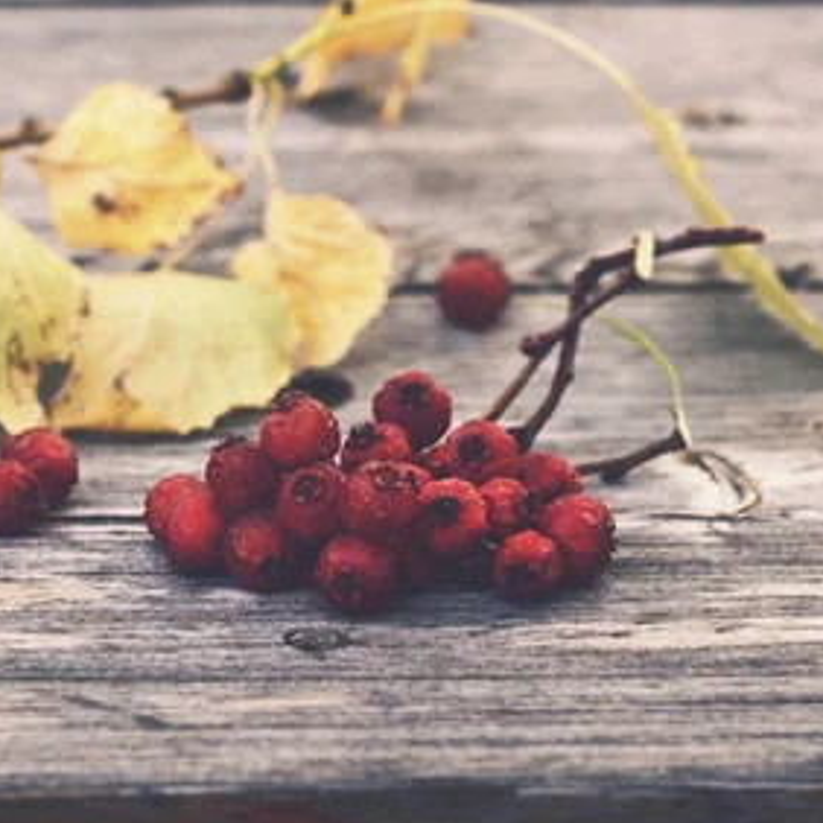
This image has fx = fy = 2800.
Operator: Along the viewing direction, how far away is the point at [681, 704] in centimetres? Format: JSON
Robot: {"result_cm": 32.2}
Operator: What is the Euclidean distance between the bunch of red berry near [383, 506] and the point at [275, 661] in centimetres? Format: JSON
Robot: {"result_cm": 2.2}
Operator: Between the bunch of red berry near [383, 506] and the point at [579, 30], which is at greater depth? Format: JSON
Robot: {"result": "point at [579, 30]"}
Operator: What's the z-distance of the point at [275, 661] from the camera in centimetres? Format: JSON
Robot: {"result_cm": 33.1}
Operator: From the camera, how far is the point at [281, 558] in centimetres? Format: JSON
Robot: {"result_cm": 34.2}
